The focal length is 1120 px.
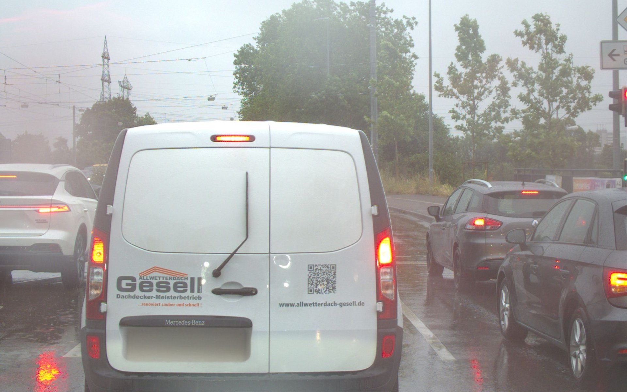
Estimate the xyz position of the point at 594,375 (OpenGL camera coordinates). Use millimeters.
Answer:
(1952, -1258, -7717)

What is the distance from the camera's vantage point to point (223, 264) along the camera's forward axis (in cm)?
577

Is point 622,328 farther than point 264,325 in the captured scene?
Yes

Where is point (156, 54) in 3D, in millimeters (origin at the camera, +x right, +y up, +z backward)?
(-793, 701, -5727)

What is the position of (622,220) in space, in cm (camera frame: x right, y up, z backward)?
(205, -19, -736)

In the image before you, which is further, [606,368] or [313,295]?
[606,368]

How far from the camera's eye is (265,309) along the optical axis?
5.75m

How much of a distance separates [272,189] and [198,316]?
0.75 meters

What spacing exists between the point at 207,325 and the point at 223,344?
0.13 m

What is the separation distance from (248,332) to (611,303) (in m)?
2.84

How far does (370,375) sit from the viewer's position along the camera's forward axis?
5.80 metres

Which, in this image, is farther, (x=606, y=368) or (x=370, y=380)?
(x=606, y=368)

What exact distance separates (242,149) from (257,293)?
0.92m

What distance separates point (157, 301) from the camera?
577 cm

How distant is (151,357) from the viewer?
5.75m

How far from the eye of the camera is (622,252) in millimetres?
7400

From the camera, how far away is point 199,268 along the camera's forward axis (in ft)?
18.9

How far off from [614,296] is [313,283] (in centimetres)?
249

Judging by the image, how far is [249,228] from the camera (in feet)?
18.9

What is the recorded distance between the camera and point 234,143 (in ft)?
19.1

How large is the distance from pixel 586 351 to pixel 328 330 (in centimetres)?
256
